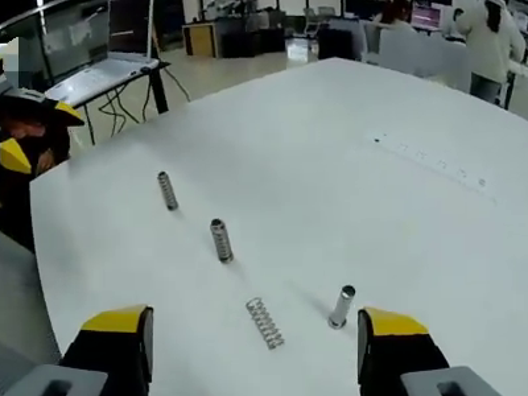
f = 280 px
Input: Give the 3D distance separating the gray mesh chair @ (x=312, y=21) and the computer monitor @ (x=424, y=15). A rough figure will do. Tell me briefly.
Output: roughly 329 cm
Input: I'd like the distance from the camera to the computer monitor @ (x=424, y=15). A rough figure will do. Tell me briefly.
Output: It's 221 cm away.
